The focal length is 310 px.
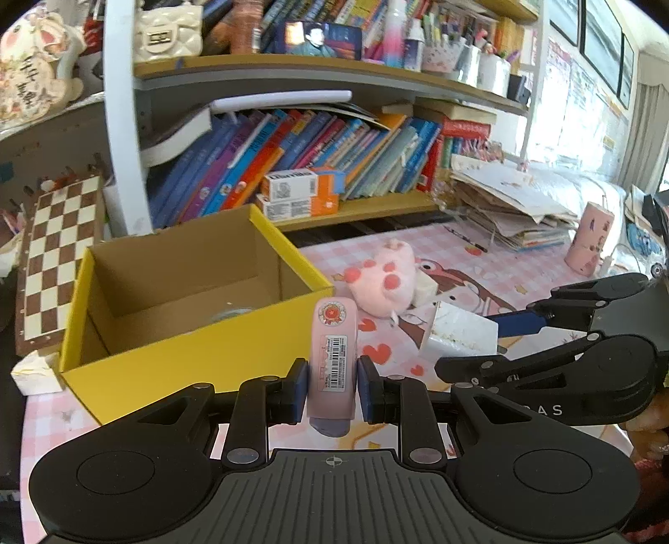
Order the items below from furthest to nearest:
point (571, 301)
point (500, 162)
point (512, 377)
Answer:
point (500, 162) > point (571, 301) > point (512, 377)

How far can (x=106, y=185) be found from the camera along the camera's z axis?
38.8cm

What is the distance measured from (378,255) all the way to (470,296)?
0.178 m

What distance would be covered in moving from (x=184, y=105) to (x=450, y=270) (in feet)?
2.100

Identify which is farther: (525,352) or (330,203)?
(330,203)

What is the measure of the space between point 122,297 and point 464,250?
1.985ft

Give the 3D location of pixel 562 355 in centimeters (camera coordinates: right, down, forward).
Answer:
(11.1, 3.3, 12.1)

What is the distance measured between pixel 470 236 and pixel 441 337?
1.734 feet

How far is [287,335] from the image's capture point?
0.259m

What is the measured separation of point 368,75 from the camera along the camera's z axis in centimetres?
53.5

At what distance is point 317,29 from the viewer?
390 millimetres

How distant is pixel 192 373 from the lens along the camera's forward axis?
224 millimetres

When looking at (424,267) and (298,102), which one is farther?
(424,267)

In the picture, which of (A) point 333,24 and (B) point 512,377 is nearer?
(B) point 512,377

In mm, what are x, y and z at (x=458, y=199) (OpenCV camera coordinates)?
(303, -222, 708)

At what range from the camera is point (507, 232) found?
1.894 ft

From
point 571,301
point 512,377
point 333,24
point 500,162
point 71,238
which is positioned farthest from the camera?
point 500,162

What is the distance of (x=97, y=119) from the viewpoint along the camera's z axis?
1.477 feet

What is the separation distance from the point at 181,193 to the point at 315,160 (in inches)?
10.01

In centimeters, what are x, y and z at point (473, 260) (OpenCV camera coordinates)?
(26.6, -5.5, 56.1)

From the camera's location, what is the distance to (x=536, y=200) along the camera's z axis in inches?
22.16

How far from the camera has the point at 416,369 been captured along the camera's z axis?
0.343 meters

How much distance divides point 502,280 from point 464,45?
1.562 feet
